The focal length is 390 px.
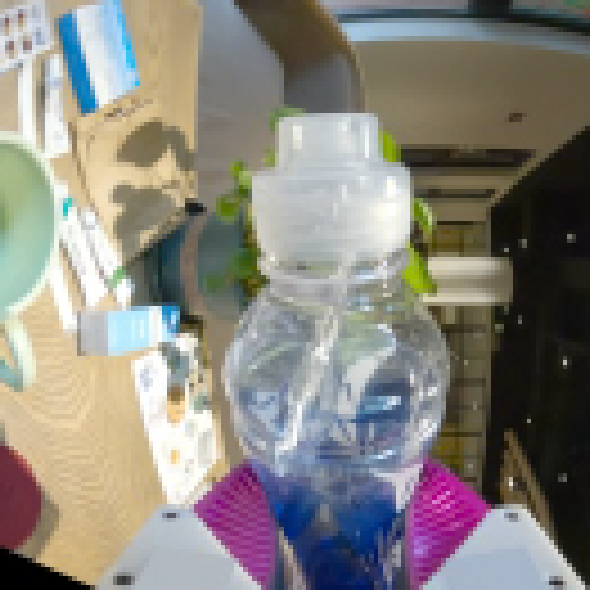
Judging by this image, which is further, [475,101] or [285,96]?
[475,101]

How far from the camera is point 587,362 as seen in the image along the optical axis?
309.8 cm

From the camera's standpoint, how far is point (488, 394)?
5815 mm

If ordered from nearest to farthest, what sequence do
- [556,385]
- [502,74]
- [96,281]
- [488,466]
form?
1. [96,281]
2. [502,74]
3. [556,385]
4. [488,466]

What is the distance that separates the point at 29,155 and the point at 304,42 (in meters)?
1.26

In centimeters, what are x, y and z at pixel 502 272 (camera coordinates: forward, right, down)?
(477.1, 276.5, -31.4)

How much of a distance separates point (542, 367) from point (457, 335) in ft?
6.16

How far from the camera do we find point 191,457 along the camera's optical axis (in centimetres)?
49.4

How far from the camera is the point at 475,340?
587.6cm

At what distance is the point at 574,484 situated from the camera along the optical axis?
3.00m

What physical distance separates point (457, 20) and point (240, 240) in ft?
5.16

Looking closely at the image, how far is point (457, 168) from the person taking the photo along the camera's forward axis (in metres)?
4.18

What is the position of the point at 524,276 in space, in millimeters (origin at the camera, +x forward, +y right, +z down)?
(4584, 3021, -251)

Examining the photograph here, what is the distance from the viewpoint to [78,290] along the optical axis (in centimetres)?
31.7

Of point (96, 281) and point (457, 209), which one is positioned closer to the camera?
point (96, 281)

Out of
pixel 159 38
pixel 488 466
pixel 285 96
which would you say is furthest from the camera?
pixel 488 466

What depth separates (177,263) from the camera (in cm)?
42.5

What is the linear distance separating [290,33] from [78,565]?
1413 millimetres

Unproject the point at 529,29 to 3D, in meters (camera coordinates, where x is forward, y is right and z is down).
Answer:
(1.151, 0.947, -1.154)

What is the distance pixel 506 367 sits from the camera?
538.1cm

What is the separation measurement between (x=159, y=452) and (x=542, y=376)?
16.498 feet

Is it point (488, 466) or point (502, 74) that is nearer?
point (502, 74)

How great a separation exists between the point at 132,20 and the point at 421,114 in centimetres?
248.5
